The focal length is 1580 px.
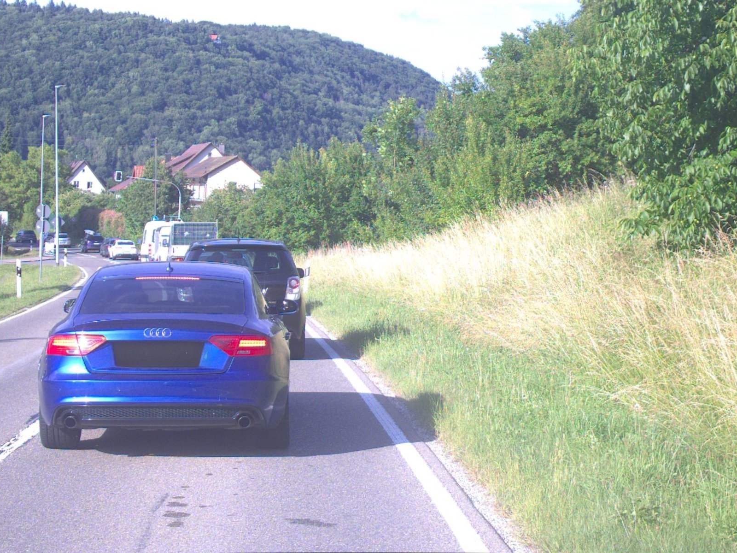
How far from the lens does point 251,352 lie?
10.8 m

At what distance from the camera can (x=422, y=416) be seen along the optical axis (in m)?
14.4

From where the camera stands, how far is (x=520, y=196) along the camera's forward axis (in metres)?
43.6

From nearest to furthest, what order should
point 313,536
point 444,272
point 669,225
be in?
point 313,536, point 669,225, point 444,272

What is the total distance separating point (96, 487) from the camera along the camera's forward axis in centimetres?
993

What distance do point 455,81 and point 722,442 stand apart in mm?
41022

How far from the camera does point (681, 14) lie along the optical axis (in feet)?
67.7

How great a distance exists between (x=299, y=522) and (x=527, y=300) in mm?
12499

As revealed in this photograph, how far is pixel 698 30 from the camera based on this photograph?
21667 mm

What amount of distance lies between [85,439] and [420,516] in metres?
3.19

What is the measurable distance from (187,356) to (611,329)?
5.82 metres

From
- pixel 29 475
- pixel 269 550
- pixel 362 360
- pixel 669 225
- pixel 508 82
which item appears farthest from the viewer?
pixel 508 82

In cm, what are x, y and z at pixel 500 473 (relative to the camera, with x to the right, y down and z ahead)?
(84, 125, 1009)

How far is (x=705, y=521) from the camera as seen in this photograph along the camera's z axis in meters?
7.92

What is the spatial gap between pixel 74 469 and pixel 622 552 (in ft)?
14.8

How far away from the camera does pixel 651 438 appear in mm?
10413

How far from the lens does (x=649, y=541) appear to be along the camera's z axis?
24.6ft

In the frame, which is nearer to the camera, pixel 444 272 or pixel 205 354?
pixel 205 354

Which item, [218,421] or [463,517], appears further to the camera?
[218,421]

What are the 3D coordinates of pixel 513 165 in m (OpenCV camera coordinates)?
(4.13, -3.14, 44.84)

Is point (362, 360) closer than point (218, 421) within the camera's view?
No

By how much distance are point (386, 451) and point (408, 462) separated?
55 centimetres

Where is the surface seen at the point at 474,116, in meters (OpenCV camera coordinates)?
(3.43, -5.13, 51.14)
